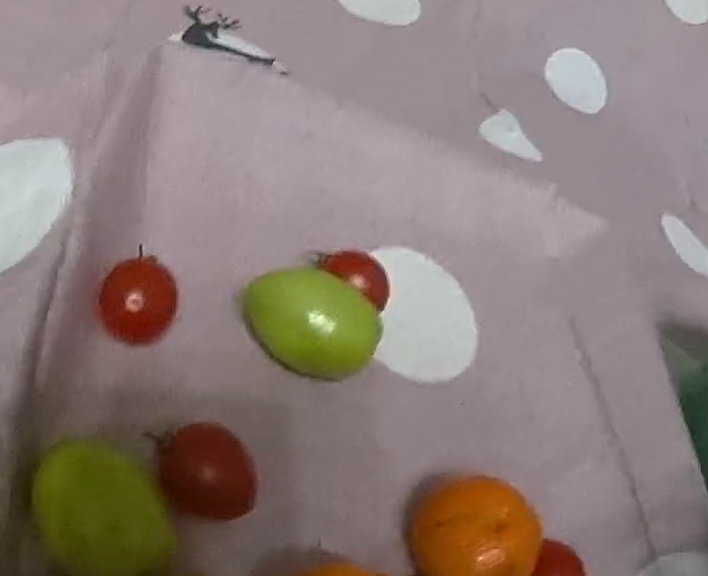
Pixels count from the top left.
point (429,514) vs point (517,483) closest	point (429,514)
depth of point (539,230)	35 cm
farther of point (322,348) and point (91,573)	point (322,348)
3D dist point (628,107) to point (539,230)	31 cm
